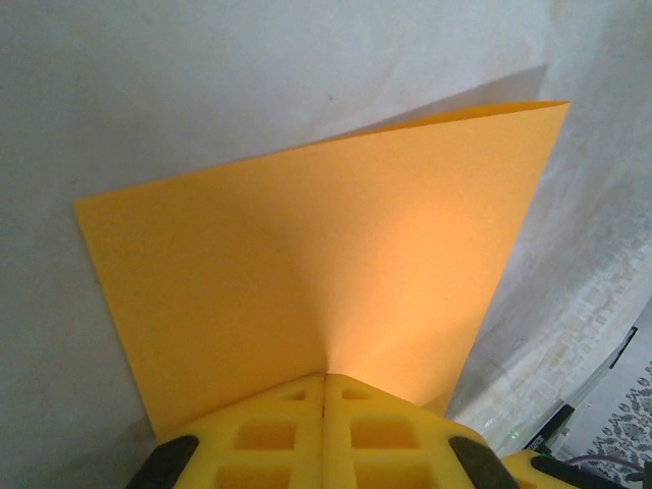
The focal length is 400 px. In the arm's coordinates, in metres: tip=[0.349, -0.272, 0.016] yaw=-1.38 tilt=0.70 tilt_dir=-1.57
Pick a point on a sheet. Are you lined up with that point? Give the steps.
Sheet: at (306, 265)
Where the gripper would land if it went straight down: (319, 391)
Offset right in the image ≈ -0.005 m
Offset up in the image ≈ 0.040 m
Image right, in the arm's axes = (cos(yaw), sin(yaw)) = (cos(-1.38), sin(-1.38)) = (0.190, -0.982)
Image up, in the arm's axes = (-sin(yaw), cos(yaw)) = (0.982, 0.190)
Move = offset right × image right + offset up × image up = -0.005 × (0.190, -0.982) + 0.040 × (0.982, 0.190) = (0.038, 0.013) m
New position = tip + move = (0.349, -0.272) + (0.038, 0.013) = (0.387, -0.259) m
Distance to move = √(0.038² + 0.013²) = 0.040 m
Lined up (within 0.02 m)? 0.040 ≥ 0.02, so no
